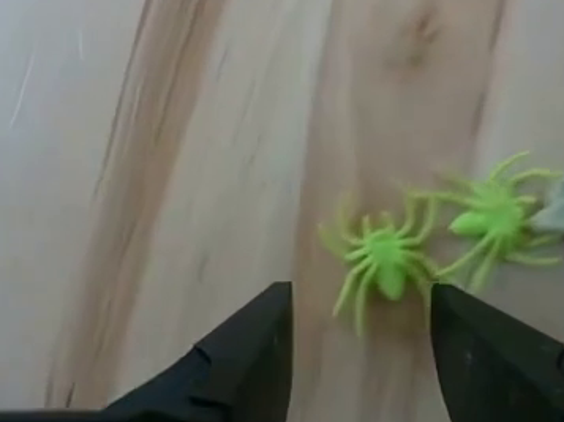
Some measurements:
<question>the move, not forward, that aims the claw at the yellow-green spider seen at (383, 256) in cm? Reply in plain English.</question>
<answer>Move 0.5 centimetres right and 0.7 centimetres up.</answer>
<question>Along the approach direction, how far is the yellow-green spider seen at (383, 256) past the fingertips in cm? Reply in plain English.</question>
<answer>I'd say 1.0 centimetres.</answer>
